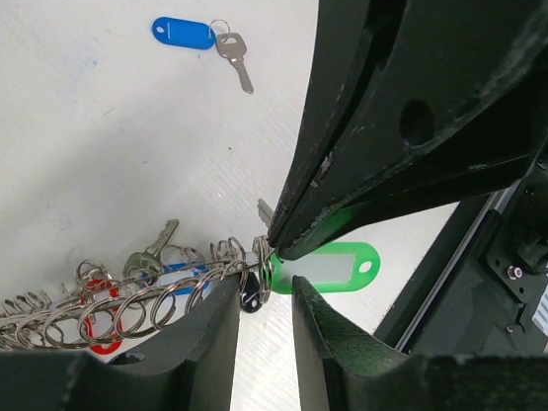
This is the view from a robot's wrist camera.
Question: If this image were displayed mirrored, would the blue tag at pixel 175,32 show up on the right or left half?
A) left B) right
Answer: B

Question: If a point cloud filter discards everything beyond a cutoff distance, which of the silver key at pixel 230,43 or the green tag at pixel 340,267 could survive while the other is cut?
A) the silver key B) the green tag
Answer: B

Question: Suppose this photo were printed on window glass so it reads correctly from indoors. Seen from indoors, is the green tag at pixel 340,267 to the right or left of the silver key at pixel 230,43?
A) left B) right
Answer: B

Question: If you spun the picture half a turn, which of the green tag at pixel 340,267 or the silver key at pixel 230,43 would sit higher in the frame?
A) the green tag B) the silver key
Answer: A

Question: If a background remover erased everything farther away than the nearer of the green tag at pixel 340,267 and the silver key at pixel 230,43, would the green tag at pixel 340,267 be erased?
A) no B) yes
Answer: A

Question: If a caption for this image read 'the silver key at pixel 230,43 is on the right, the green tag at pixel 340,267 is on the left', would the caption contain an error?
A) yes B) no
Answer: A

